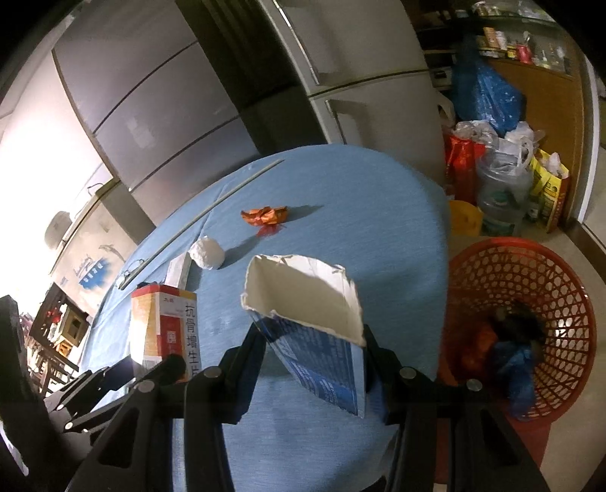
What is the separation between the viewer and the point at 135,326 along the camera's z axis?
0.152 m

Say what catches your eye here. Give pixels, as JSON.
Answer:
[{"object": "red mesh basket", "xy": [530, 280]}]

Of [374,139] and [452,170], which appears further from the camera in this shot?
[452,170]

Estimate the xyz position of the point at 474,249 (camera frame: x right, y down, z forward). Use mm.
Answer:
(213, -21, 240)

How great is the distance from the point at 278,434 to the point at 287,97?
1.503 meters

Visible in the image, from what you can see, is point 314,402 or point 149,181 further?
point 149,181

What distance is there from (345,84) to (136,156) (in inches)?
32.61

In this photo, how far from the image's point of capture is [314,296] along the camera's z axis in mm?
110

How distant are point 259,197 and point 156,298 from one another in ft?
1.169

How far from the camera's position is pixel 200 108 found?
1.967ft

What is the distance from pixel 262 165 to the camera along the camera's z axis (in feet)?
2.085

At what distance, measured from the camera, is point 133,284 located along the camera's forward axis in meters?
0.470

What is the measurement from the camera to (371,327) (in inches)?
7.28

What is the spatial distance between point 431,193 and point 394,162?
0.383ft

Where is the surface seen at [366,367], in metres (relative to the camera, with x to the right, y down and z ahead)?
(0.024, 0.040, 0.084)

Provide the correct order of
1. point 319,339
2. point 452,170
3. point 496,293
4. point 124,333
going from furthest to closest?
point 452,170 > point 124,333 > point 496,293 > point 319,339

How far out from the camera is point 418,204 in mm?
262

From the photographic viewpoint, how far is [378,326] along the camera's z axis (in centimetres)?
18.3
